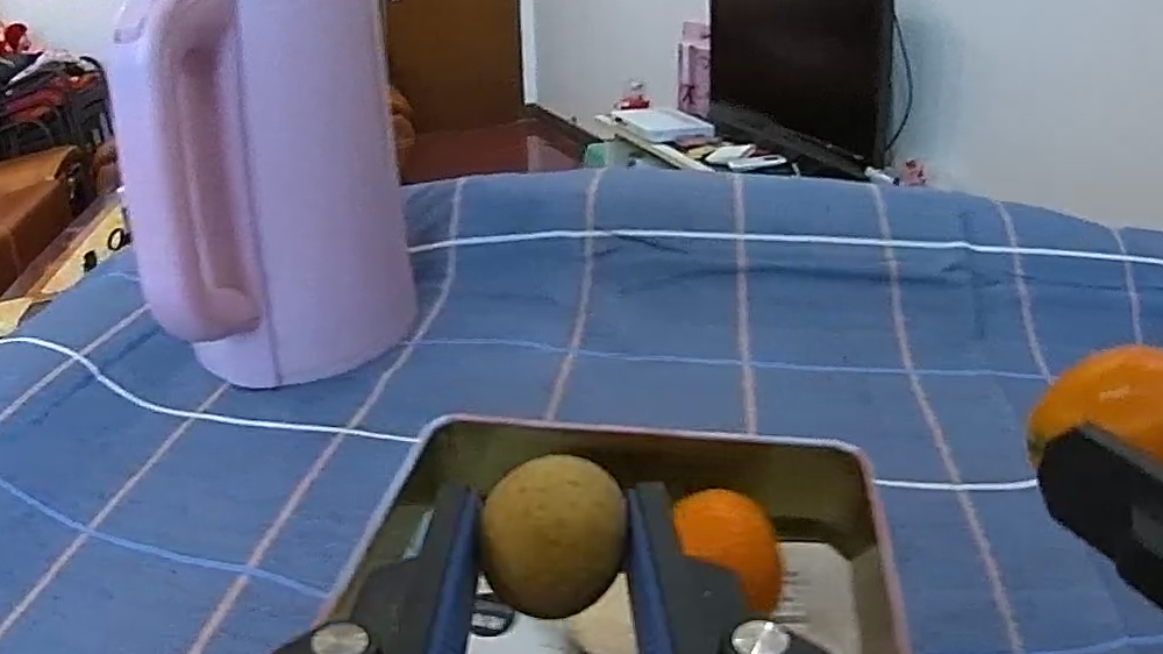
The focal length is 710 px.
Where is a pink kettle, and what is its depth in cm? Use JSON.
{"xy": [262, 171], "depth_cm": 30.1}
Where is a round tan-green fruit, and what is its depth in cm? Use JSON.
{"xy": [553, 535], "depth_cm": 10.5}
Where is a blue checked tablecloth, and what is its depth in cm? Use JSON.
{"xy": [805, 300], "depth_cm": 37.8}
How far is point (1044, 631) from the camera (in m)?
0.18
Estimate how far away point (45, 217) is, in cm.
232.4
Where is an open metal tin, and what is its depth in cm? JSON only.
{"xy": [876, 556], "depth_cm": 18.1}
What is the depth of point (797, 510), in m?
0.23
